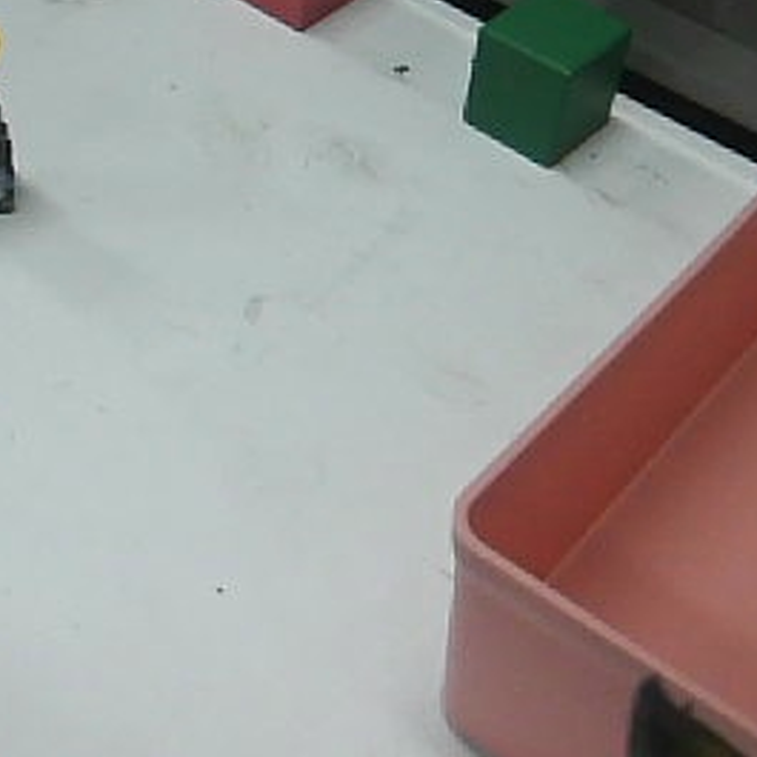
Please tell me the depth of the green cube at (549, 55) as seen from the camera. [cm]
58.9 centimetres
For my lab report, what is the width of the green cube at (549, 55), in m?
0.067 metres
